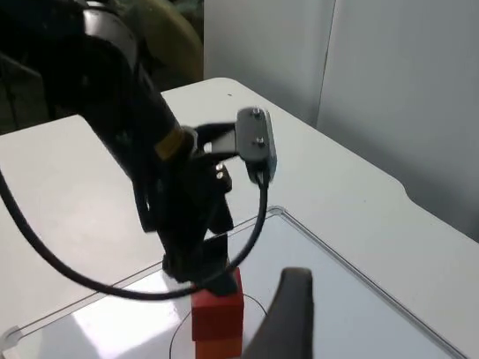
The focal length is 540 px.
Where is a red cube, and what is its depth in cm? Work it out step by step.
Position in the image: (218, 307)
Endpoints: (192, 306), (244, 303)
Apparent size = √((244 - 192)² + (306 - 303)²) = 52 px
True size ≈ 4.8 cm
Distance = focal length · true size / apparent size = 540 · 4.8 / 52 = 49.8 cm
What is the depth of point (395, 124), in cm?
93.3
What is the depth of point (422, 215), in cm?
83.8
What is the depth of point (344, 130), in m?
1.036
